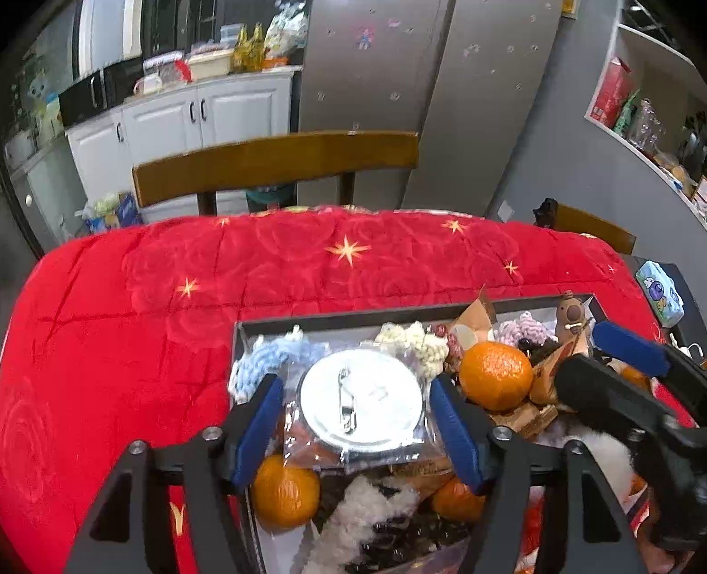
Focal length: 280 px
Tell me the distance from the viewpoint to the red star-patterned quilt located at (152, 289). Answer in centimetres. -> About 19 cm.
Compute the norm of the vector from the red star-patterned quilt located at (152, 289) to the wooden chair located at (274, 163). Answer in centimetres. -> About 34 cm.
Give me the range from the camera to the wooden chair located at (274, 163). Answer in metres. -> About 0.44 m.
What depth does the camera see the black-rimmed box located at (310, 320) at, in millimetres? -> About 148 mm.
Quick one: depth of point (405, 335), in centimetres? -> About 16 cm.
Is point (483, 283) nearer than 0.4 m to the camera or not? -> Yes.
